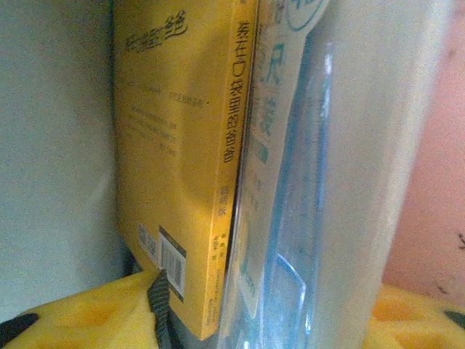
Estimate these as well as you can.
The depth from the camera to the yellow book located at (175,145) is 6.0 inches.
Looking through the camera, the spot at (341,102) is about 3.4 inches away.
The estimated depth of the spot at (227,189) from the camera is 5.2 inches.
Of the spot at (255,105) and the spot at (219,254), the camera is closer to the spot at (255,105).
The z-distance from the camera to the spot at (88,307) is 2.8 inches.
